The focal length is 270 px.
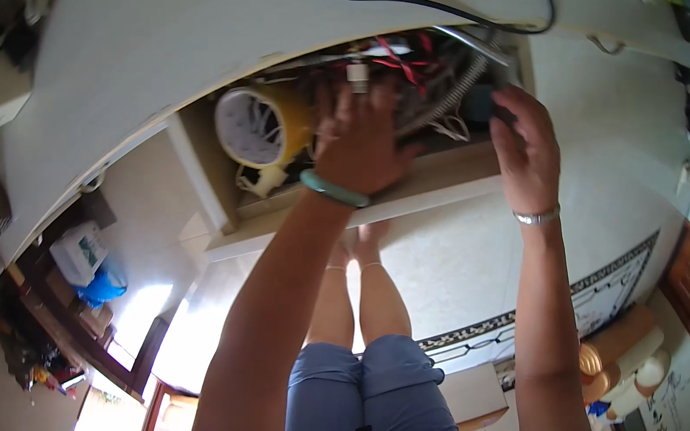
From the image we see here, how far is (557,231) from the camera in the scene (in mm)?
197

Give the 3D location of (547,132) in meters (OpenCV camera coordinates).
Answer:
(0.177, -0.074, 0.180)

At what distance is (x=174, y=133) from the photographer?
0.771ft

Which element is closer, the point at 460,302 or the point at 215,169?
the point at 215,169

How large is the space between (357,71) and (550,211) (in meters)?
0.219

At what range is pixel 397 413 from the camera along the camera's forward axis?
36.0 cm

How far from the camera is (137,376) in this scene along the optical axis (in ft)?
2.373

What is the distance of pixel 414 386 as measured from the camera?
0.406m

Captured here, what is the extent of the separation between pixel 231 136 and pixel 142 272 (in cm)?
106.6

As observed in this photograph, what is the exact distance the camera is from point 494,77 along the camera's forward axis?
0.876ft

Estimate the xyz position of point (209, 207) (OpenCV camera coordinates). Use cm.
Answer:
(-15.7, -1.0, 28.5)

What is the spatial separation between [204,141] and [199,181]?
46 millimetres

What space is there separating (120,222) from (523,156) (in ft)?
3.715

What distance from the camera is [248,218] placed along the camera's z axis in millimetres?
315

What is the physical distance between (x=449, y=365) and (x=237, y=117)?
1.480m

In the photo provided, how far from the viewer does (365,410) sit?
1.351 ft

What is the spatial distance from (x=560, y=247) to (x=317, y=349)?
44.0 cm

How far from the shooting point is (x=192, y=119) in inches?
9.30

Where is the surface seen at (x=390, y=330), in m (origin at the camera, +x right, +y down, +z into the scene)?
(0.103, 0.257, 0.563)
